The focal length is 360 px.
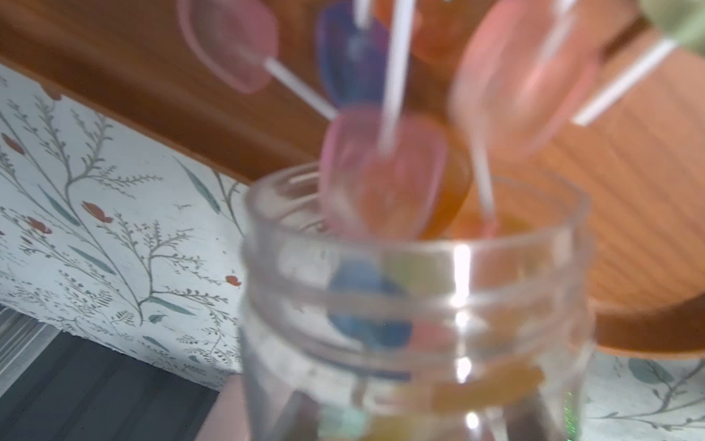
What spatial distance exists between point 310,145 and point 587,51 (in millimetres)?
73

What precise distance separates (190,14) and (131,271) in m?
0.213

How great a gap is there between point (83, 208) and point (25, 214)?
63 mm

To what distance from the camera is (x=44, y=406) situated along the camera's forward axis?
1.662 ft

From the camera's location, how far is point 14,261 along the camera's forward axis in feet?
1.094

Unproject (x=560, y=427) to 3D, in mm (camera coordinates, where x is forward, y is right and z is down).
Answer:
(76, 47, 43)

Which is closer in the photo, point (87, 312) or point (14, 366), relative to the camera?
point (87, 312)

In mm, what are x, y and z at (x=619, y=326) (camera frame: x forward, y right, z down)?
(113, 93, 34)

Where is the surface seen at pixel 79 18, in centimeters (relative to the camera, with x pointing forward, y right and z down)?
(10.3, -7.0, -5.0)

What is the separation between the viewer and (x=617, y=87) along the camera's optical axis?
0.199ft

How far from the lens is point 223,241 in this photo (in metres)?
0.182

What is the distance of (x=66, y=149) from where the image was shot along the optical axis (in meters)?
0.169

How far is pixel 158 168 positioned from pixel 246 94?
0.072m

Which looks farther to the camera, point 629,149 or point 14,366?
point 14,366

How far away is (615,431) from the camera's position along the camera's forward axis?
0.189 meters

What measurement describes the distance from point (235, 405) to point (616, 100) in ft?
1.247

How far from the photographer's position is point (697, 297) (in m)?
0.093

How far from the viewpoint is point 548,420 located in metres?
0.070

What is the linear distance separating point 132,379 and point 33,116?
18.35 inches

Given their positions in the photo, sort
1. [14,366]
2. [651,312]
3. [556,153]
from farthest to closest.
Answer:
[14,366] > [651,312] > [556,153]

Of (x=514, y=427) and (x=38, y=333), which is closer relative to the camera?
(x=514, y=427)

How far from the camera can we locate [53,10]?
0.341 feet

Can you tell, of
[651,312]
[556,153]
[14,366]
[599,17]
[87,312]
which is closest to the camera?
[599,17]
